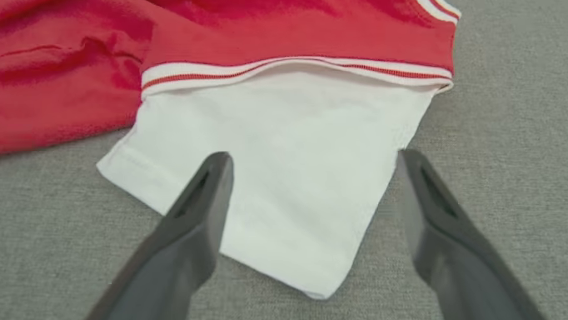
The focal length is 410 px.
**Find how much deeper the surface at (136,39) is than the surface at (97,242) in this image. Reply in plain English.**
50 mm, approximately.

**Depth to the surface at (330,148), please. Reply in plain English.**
202 mm.

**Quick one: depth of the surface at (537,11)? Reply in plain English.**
313 mm, roughly.

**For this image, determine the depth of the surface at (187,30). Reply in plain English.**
Looks like 232 mm.

